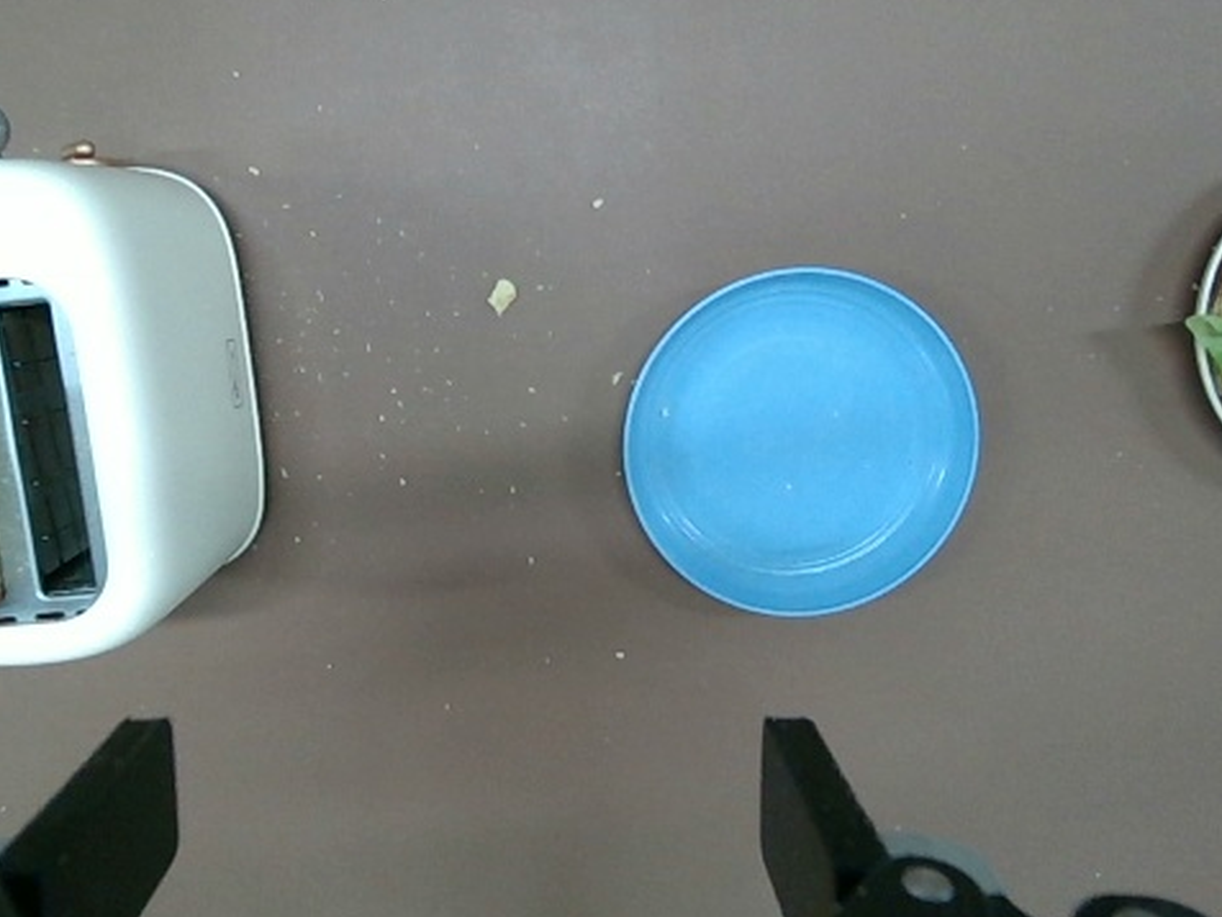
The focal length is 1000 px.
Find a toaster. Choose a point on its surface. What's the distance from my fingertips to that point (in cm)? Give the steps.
Where the fingertips would meet: pixel (472, 739), depth ≈ 16.4 cm
Toaster: pixel (78, 273), depth ≈ 41.4 cm
Forward = object depth − fingertip depth = 41.4 − 16.4 = 25.0 cm
Right of the fingertips ≈ -18.0 cm
Down from the fingertips ≈ -10.0 cm
Distance = √(forward² + right² + down²) = √(25.0² + (-18.0)² + (-10.0)²) = 32.4 cm
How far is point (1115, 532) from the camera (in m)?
0.581
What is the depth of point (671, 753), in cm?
60.4
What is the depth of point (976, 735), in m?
0.598
